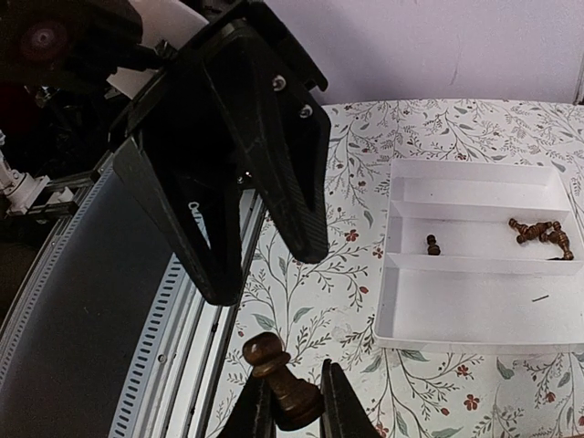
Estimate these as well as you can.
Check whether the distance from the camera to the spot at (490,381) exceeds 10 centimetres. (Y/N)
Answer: Y
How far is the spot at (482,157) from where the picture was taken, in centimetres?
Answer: 44.2 centimetres
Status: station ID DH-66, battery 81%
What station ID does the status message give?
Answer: The station ID is DH-66.
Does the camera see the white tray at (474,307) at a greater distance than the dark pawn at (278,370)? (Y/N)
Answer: Y
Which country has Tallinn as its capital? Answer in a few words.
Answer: Estonia.
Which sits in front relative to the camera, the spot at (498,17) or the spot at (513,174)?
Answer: the spot at (513,174)
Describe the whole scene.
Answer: A gripper at the bottom of the photo holds a brown, turned chess piece above a surface with a botanical print. Another black gripper hangs from the upper left, and a white divided tray on the right has a few more brown pieces in one of its sections.
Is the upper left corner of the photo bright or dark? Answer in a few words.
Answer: Mostly dark.
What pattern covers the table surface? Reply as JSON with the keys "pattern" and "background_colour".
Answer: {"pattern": "floral, with leafy stems and small red flowers", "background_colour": "white"}
